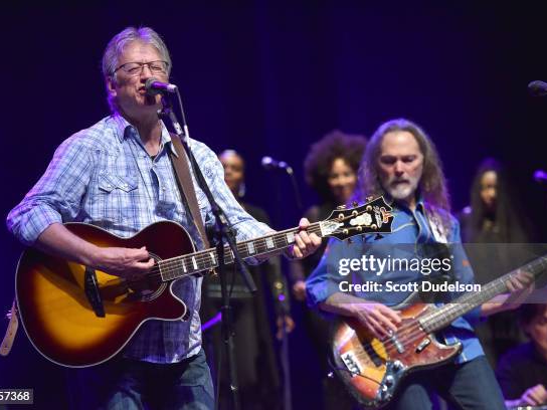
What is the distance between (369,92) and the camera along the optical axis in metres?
17.2

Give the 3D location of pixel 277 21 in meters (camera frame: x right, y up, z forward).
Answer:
(0.03, 1.80, 16.81)

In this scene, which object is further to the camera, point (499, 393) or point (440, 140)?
point (440, 140)

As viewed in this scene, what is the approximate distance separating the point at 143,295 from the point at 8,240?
2.88 m

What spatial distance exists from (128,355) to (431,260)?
2.72 m

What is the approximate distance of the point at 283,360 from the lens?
15445mm

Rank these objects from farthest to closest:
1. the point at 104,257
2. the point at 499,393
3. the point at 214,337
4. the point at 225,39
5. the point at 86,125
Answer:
the point at 225,39
the point at 214,337
the point at 86,125
the point at 499,393
the point at 104,257

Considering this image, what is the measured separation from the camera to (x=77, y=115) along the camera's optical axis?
11.6 metres

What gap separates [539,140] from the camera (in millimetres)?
16644

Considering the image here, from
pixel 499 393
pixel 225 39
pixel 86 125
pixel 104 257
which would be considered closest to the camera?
pixel 104 257

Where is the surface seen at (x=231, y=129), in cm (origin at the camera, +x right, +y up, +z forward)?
(-40, 73, 1655)

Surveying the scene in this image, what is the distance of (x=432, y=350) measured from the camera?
9439mm

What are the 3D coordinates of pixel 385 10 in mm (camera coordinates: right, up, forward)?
(1132, 1965, 17283)

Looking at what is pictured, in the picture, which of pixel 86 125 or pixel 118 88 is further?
pixel 86 125

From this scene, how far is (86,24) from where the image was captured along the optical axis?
40.3ft

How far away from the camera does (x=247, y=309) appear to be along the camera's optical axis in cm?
1484

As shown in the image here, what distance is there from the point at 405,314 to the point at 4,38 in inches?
134

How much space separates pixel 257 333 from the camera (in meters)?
15.1

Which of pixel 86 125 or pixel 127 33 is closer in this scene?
pixel 127 33

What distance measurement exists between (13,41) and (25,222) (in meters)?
4.12

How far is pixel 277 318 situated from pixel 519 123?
3.07 m

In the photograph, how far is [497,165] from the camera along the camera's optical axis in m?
15.3

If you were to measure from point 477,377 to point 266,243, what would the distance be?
1876 mm
